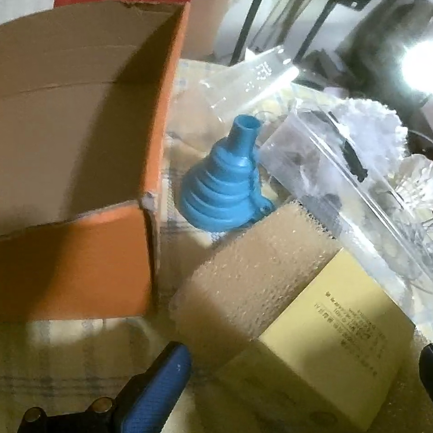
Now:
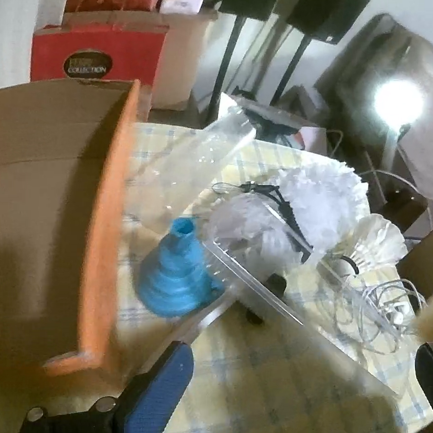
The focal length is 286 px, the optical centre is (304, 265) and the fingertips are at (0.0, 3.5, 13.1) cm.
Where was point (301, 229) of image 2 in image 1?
[355, 151]
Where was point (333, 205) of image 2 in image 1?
[380, 139]
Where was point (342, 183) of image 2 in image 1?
[386, 121]
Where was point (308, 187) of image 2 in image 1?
[358, 117]
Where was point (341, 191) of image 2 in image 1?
[385, 129]
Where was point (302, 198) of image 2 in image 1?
[353, 125]
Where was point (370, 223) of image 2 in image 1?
[414, 162]
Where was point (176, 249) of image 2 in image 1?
[237, 148]
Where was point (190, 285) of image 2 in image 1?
[245, 192]
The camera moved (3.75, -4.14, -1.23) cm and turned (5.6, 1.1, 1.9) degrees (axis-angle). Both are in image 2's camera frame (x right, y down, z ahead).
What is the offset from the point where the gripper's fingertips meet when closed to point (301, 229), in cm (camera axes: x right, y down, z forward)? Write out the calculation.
Same point in image 1: (355, 151)
Lens distortion: too large to triangulate
Depth ≈ 23.8 cm
Right of the camera = (x - centre x) · depth / focal length = (301 - 304) · 23.8 / 286 = -0.2 cm
Down from the camera = (y - centre y) · depth / focal length = (229 - 265) · 23.8 / 286 = -3.0 cm
Offset = (right, down, depth) - fingertips = (-0.2, -3.0, 23.8) - (0.0, 3.5, 13.1) = (-0.2, -6.5, 10.7) cm
If I closed now, would that point be between the fingertips? no
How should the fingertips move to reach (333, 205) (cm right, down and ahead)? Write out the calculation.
Same point in image 1: (380, 139)
Lens distortion: too large to triangulate
Depth ≈ 28.1 cm
Right of the camera = (x - centre x) · depth / focal length = (333 - 304) · 28.1 / 286 = 2.8 cm
Down from the camera = (y - centre y) · depth / focal length = (205 - 265) · 28.1 / 286 = -5.9 cm
Offset = (right, down, depth) - fingertips = (2.8, -5.9, 28.1) - (0.0, 3.5, 13.1) = (2.8, -9.4, 15.0) cm
If I closed now, would that point be between the fingertips? no
